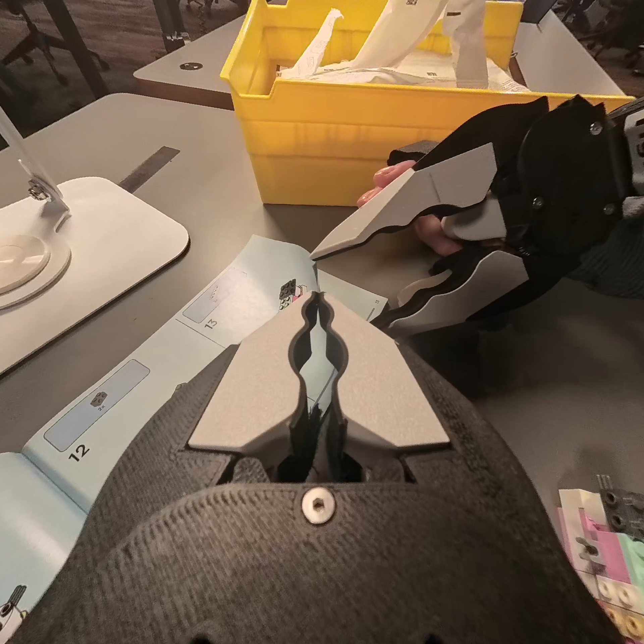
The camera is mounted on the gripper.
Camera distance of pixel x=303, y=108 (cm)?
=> Depth: 18.9 cm.
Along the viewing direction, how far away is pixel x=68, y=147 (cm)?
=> Approximately 30.9 cm.
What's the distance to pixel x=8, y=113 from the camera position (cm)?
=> It's roughly 164.8 cm from the lens.
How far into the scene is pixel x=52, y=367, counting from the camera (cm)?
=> Roughly 16.8 cm from the viewpoint.
